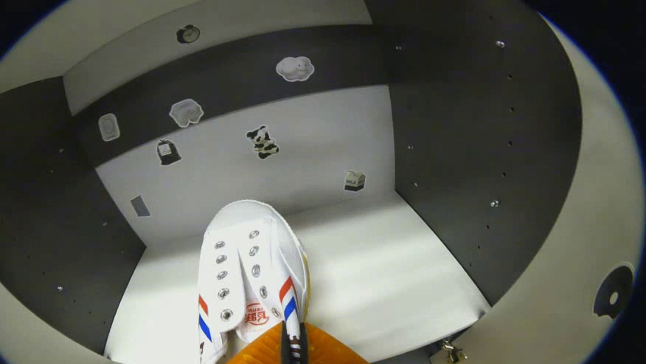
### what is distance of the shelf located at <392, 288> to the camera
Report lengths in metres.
0.236 metres.

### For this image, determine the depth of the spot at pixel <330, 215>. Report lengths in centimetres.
Roughly 37.5 centimetres.

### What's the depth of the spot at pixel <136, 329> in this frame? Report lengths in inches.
About 7.2 inches from the camera.

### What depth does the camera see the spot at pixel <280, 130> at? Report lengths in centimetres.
Approximately 32.3 centimetres.

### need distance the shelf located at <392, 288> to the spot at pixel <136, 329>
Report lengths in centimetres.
I get 35.1 centimetres.

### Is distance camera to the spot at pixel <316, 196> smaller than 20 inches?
yes

